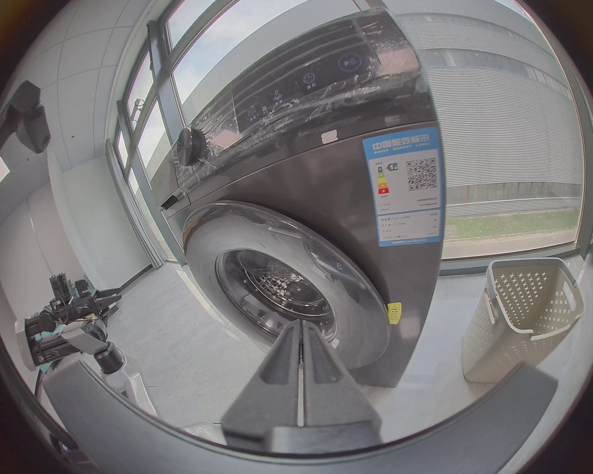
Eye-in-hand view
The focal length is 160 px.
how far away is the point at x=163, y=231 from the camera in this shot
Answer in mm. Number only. 1935
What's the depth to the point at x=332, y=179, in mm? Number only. 149
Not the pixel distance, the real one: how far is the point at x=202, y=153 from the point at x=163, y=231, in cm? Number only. 249.8
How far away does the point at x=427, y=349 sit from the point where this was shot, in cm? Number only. 42.5
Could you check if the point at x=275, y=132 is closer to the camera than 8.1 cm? no
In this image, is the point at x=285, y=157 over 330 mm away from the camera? no
